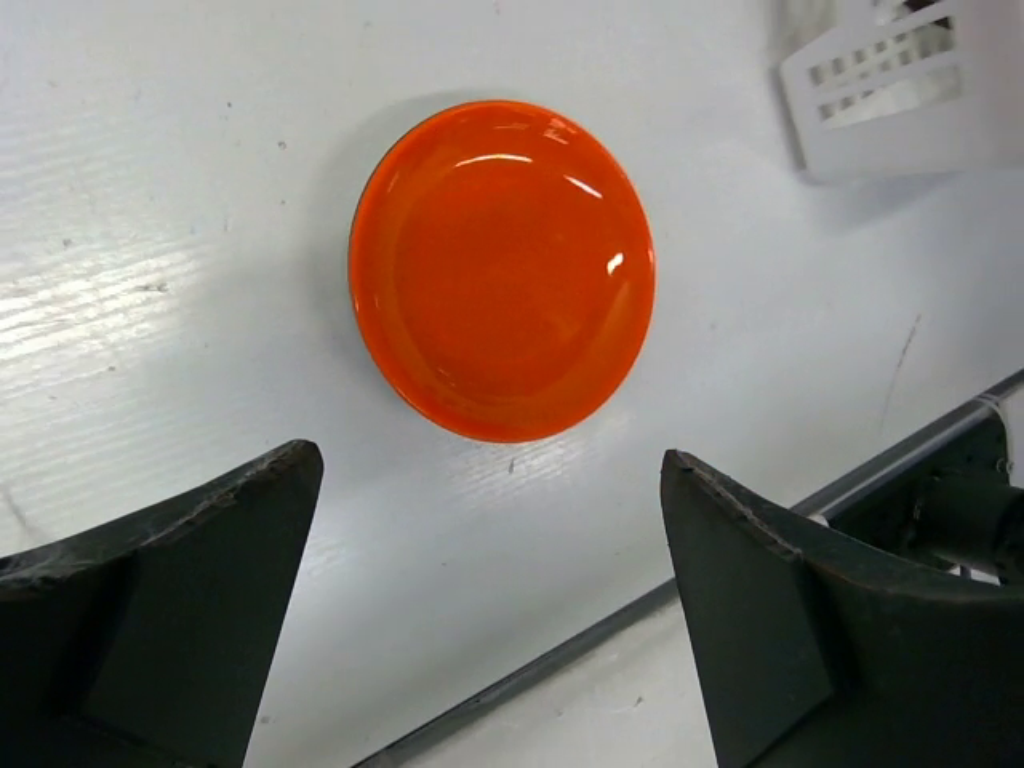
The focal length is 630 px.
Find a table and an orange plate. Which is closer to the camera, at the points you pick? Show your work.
Table: pixel (160, 192), depth ≈ 23.7 cm
Orange plate: pixel (503, 269), depth ≈ 29.2 cm
Depths: 23.7 < 29.2
Closer: table
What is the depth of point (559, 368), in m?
0.31
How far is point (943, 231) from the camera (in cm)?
44.6
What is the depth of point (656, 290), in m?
0.34
